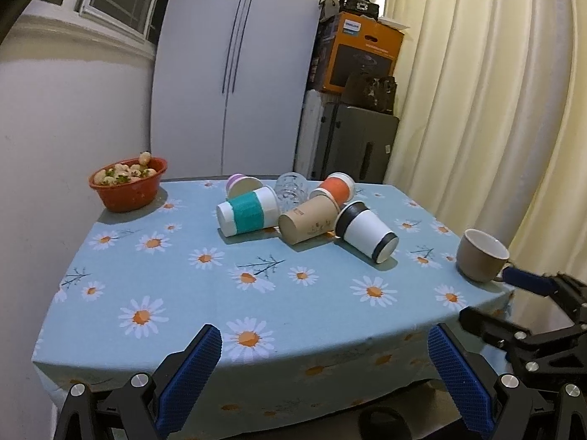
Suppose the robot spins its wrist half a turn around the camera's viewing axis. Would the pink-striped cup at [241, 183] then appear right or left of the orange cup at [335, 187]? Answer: right
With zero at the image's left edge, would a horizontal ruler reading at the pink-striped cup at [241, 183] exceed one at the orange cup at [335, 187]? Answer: no
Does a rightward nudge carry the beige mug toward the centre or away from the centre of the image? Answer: away from the centre
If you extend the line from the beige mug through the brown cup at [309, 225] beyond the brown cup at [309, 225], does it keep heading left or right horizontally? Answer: left
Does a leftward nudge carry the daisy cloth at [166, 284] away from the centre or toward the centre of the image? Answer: away from the centre
